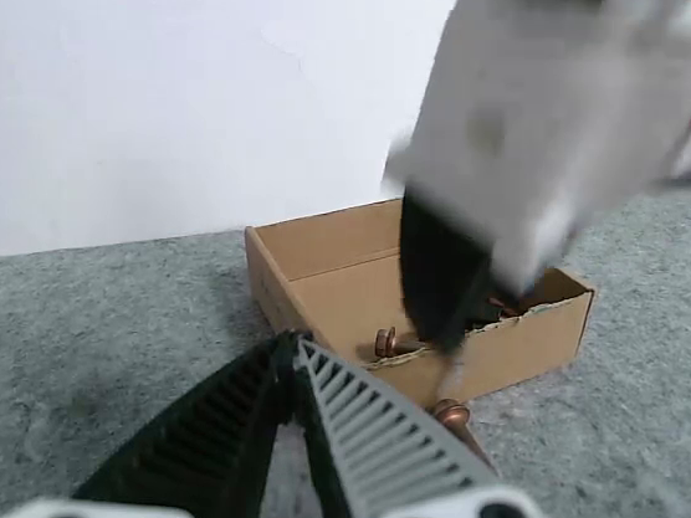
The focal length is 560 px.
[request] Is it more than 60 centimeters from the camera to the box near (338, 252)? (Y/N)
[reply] N
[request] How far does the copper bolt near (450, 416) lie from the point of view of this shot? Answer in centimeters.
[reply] About 27 centimeters.
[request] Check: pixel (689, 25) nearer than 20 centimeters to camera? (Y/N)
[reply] Y
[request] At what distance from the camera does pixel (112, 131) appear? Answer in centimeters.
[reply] Roughly 42 centimeters.
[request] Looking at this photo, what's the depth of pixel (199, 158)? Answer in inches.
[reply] I'd say 18 inches.
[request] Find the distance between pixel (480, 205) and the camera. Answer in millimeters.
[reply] Estimated at 111 millimeters.
